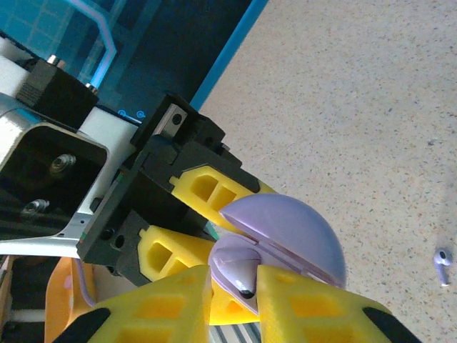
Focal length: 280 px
Query: If a cursor that belongs on the whitish earbud @ x=443, y=257 sat on the pale earbud @ x=237, y=262 instead, which way would it be off, left or right? Answer in JSON.
Result: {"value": "left"}
Query: Suppose the gripper grabbed at its current spot and missed the whitish earbud @ x=443, y=257; from the camera's view, was the whitish earbud @ x=443, y=257 to the right or left of the miss? Answer in JSON.
Result: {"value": "right"}
Query: If you moved straight from the lens to each object at the same pace, which trip, to the whitish earbud @ x=443, y=257 or the pale earbud @ x=237, y=262, would be quicker? Answer in JSON.
Result: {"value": "the pale earbud"}
